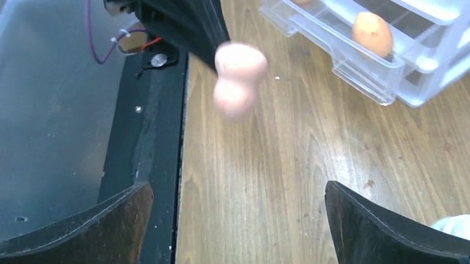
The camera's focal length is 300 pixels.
Prompt: left/right distance from the fingertips to the peach egg-shaped sponge at (372, 32)
(in mm)
Response: It's 133 millimeters to the right.

Prompt: How far ahead, along the approach direction, is the peach egg-shaped sponge at (372, 32) from the gripper fingers, in mm?
Response: 209 millimeters.

